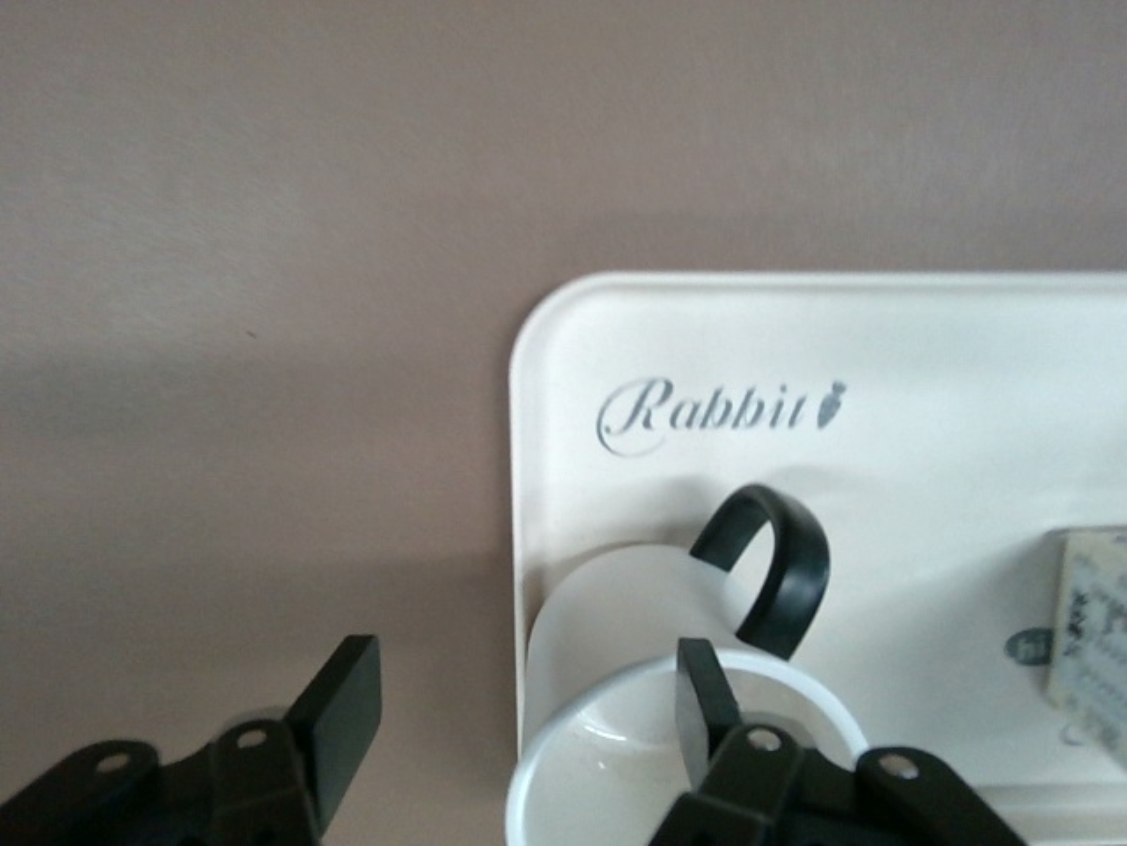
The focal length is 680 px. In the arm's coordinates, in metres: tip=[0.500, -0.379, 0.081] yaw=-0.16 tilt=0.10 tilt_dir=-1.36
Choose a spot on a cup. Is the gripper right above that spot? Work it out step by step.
Cup: pixel (634, 628)
Spot straight below the gripper: (532, 565)
Error right in the picture ≈ 0.028 m
Error up in the picture ≈ 0.007 m (measured parallel to the ground, though from here the point appears below the landing spot)
Picture right, in the arm's axes = (cos(yaw), sin(yaw)) = (cos(-0.16), sin(-0.16)) = (0.987, -0.159)
Picture up, in the arm's axes = (-sin(yaw), cos(yaw)) = (0.159, 0.987)
Move = error right * picture right + error up * picture up = 0.028 * (0.987, -0.159) + 0.007 * (0.159, 0.987) = (0.029, 0.002) m
New position = tip + move = (0.500, -0.379) + (0.029, 0.002) = (0.529, -0.377) m
Distance to move = sqrt(0.029^2 + 0.002^2) = 0.029 m
Lined up (within 0.02 m)? 0.029 >= 0.02, so no
